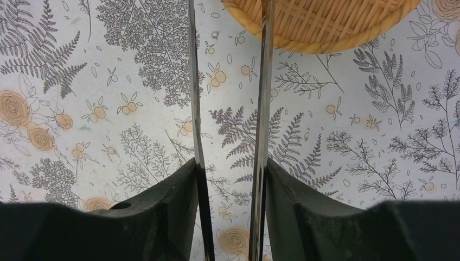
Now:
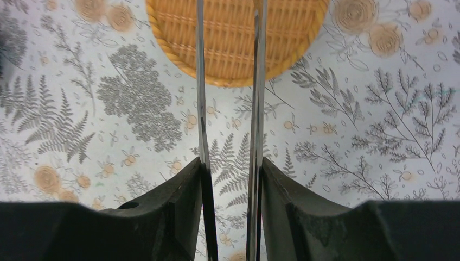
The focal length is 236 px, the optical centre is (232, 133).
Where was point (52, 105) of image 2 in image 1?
[26, 10]
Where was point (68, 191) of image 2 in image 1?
[41, 128]
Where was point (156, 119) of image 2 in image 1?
[174, 65]
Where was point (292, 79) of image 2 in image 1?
[353, 57]
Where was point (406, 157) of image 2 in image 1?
[437, 169]
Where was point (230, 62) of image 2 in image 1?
[292, 17]
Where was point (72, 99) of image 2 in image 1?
[59, 10]
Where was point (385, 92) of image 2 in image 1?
[447, 98]
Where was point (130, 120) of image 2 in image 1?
[138, 59]
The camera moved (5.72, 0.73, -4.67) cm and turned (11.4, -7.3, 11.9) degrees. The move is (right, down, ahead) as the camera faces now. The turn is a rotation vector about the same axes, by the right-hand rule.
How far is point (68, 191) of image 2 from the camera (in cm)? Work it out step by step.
Match in image 1: (41, 128)
Lens distortion: small
Corrected for the turn = (41, 128) rotated by (-11.4, 7.3, -11.9) degrees = (89, 208)
Shift in x = 89 - 68 = 21 px
Pixels from centre = 89 - 232 = -143 px
Depth = (focal length · move right - pixels from centre · move ahead) / shift = (236 · 5.72 - (-143) · (-4.67)) / 21 = (1349.92 - 667.81) / 21 = 682.11 / 21 = 32.5 cm
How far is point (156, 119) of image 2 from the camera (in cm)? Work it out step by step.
Match in image 1: (174, 65)
Lens distortion: small
Corrected for the turn = (174, 65) rotated by (-11.4, 7.3, -11.9) degrees = (199, 124)
Shift in x = 199 - 156 = 43 px
Pixels from centre = 199 - 232 = -33 px
Depth = (focal length · move right - pixels from centre · move ahead) / shift = (236 · 5.72 - (-33) · (-4.67)) / 43 = (1349.92 - 154.11) / 43 = 1195.81 / 43 = 27.8 cm
